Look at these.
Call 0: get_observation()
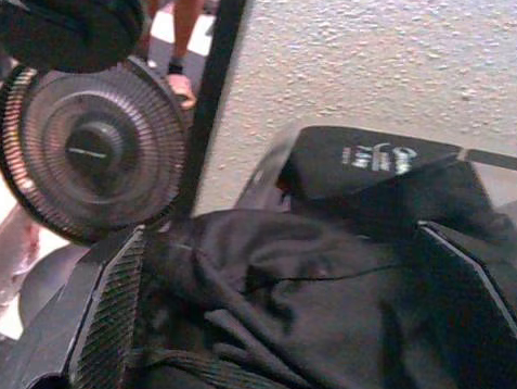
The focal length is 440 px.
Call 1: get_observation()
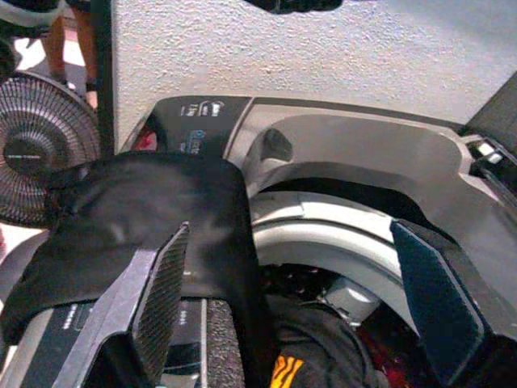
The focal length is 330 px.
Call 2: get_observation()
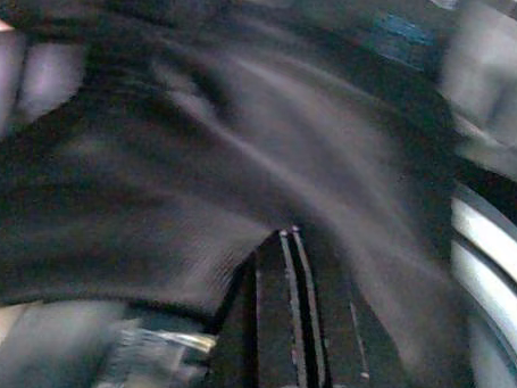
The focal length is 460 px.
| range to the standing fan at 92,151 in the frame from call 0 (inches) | 28.5 |
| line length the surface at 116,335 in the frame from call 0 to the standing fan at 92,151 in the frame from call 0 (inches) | 27.4 |
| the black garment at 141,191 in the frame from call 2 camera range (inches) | 4.5 |
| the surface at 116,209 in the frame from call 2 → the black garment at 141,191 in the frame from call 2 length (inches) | 0.3 |
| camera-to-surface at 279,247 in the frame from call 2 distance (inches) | 3.6 |
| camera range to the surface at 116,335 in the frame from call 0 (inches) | 3.3 |
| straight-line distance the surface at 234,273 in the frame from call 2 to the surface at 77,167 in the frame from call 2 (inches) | 2.0 |
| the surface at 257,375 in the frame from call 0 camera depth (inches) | 5.8 |
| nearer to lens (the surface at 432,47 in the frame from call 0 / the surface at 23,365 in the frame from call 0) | surface at 23,365 in the frame from call 0 |
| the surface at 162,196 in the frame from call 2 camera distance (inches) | 4.5 |
